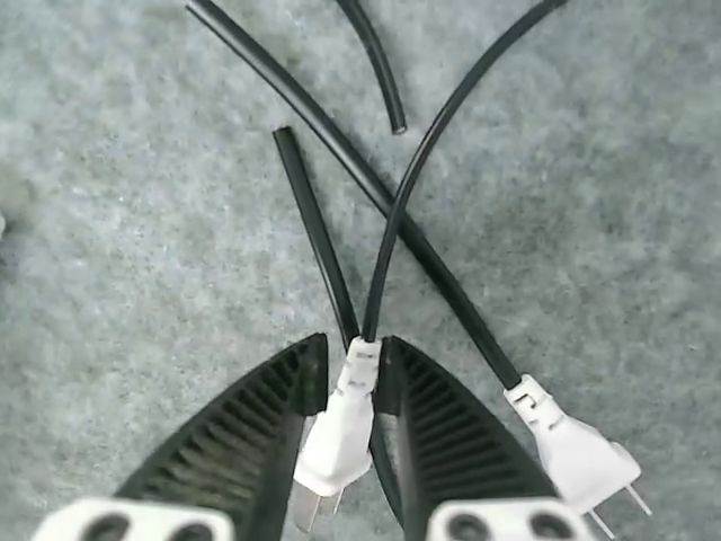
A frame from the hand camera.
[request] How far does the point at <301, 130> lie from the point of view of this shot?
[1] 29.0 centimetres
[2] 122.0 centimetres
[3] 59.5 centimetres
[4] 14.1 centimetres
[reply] 4
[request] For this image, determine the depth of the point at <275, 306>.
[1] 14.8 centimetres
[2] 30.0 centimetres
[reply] 1
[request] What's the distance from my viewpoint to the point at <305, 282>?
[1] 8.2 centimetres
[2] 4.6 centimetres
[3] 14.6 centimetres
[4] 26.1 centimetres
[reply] 3
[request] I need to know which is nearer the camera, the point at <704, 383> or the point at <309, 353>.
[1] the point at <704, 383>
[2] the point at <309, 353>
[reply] 2
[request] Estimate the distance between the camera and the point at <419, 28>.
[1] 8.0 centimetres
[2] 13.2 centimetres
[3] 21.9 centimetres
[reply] 2
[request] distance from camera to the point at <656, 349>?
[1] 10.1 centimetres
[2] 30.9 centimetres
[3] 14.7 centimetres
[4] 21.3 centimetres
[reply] 3
